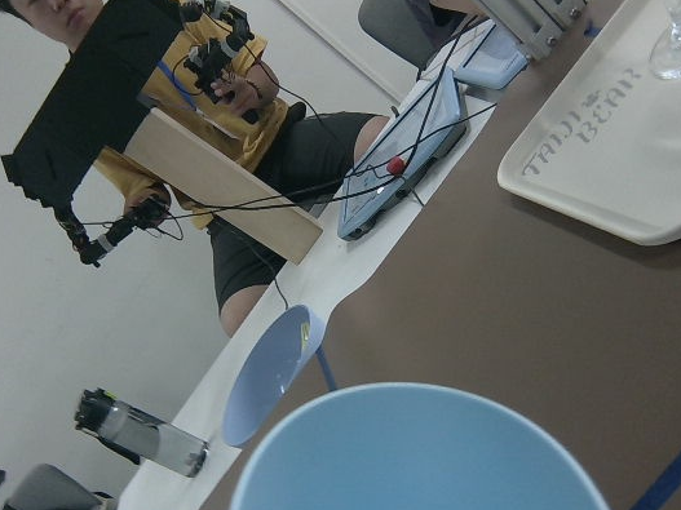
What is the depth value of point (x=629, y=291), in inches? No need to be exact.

13 in

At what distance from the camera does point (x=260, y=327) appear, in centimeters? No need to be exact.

121 cm

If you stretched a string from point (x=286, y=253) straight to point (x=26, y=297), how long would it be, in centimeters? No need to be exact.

161 cm

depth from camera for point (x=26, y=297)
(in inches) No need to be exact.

93 in

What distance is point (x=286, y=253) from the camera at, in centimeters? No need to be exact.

122 cm

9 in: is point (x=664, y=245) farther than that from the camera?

Yes

